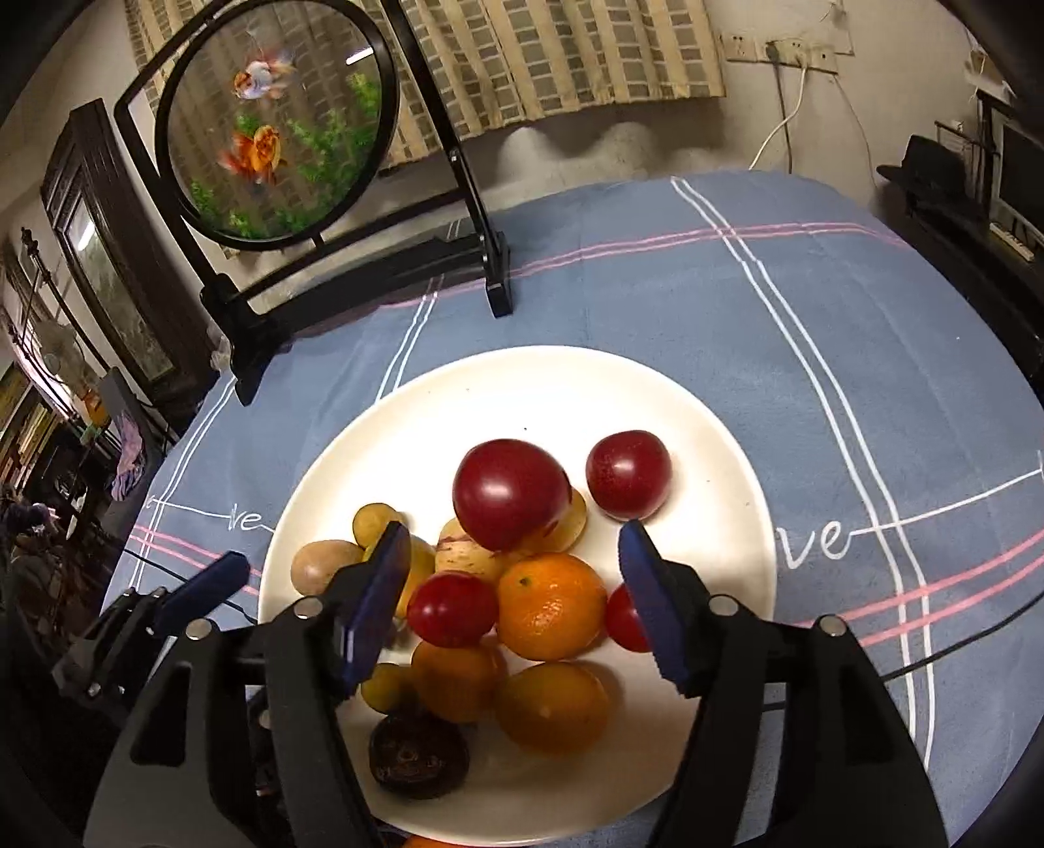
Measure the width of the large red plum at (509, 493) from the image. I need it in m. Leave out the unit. 0.040
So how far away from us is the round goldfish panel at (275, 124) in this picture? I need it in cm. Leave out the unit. 25.2
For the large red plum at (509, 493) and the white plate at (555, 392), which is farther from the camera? white plate
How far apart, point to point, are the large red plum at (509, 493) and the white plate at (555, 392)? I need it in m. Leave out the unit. 0.113
